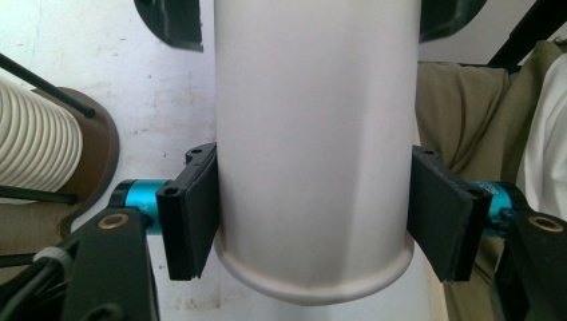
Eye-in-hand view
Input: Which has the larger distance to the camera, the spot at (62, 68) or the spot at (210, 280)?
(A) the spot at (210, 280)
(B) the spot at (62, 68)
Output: B
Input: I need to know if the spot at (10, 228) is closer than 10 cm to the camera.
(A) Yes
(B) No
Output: B
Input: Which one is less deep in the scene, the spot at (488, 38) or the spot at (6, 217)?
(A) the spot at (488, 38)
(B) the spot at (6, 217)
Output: B
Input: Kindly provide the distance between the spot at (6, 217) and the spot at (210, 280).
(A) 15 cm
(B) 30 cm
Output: A
